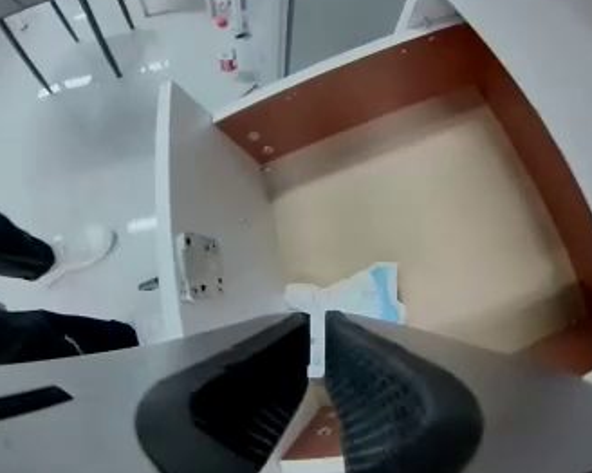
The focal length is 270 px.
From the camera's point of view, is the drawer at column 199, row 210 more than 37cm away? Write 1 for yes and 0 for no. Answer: 0
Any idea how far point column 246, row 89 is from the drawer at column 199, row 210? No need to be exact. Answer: 91cm
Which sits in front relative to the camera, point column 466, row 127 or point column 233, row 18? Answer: point column 466, row 127
